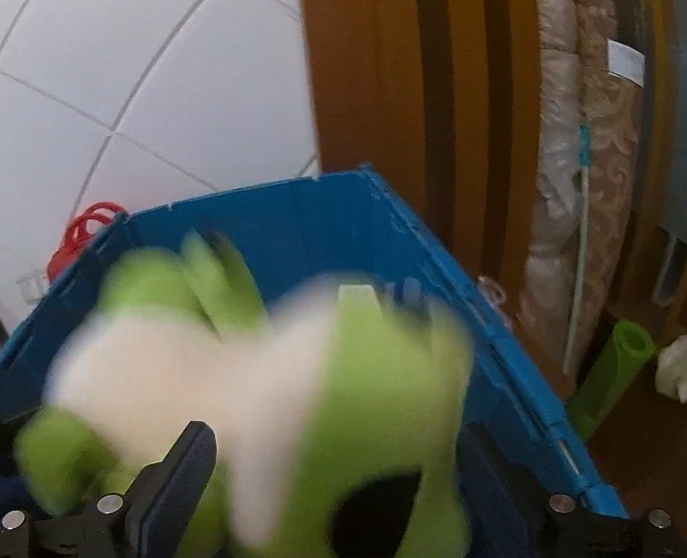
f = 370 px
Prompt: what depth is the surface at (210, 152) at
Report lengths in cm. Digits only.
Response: 73.6

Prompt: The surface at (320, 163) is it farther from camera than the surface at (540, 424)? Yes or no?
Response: Yes

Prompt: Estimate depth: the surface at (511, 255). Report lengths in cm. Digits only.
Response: 85.2

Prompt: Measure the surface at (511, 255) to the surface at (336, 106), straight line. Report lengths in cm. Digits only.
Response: 53.5

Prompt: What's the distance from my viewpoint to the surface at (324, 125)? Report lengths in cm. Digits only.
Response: 66.6

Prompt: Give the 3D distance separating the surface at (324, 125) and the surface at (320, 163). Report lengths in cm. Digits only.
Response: 8.1

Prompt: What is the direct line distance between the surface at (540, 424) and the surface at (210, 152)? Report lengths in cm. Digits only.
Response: 77.9

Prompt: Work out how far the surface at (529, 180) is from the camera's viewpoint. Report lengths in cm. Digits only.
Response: 75.4

